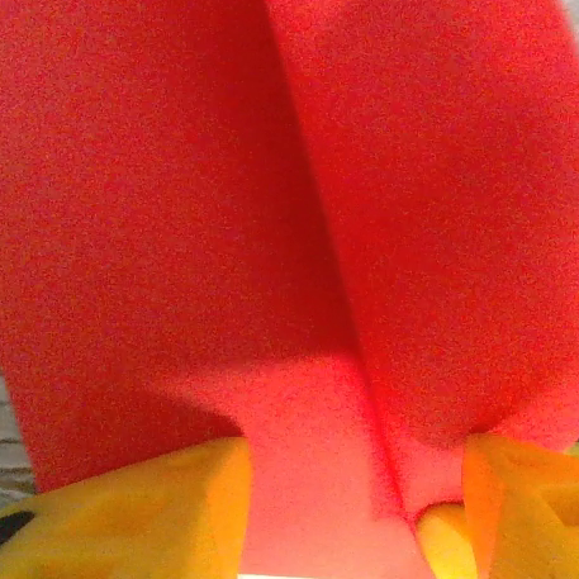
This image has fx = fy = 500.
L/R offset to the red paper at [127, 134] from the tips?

It's 0.028 meters left.

